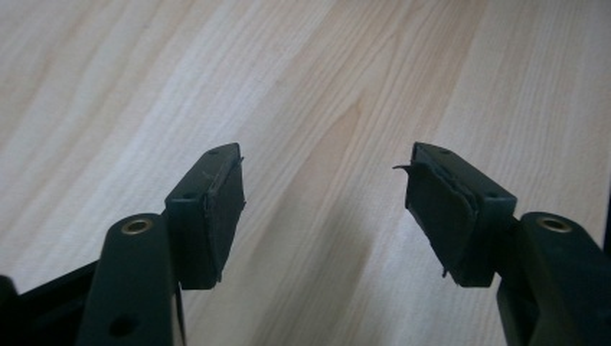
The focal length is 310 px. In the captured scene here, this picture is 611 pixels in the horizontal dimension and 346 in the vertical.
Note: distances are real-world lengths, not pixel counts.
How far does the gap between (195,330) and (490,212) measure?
3.91 inches

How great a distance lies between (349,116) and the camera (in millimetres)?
145

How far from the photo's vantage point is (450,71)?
160 millimetres

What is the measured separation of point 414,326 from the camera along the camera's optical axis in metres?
0.113

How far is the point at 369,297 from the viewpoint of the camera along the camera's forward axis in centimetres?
11.6

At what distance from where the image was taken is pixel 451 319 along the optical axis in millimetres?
115

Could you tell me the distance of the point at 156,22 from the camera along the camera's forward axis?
0.520 feet

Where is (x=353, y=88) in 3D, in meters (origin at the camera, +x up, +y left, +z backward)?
(0.041, -0.024, -0.151)

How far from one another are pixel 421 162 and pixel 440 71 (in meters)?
0.084

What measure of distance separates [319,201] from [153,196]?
66 millimetres

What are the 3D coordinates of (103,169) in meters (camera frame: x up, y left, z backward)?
(0.001, 0.082, -0.127)

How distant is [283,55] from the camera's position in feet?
0.511

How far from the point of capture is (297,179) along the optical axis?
0.131 meters

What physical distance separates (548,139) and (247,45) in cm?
15.4

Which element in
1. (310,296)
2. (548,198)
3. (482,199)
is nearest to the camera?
(482,199)

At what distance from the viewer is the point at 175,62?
0.150 meters

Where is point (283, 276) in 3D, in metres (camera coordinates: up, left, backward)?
(-0.039, 0.008, -0.116)

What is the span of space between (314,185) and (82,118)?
0.343 ft

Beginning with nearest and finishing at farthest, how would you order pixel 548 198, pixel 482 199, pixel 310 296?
pixel 482 199 < pixel 310 296 < pixel 548 198

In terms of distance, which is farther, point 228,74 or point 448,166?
point 228,74

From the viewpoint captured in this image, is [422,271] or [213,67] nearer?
[422,271]
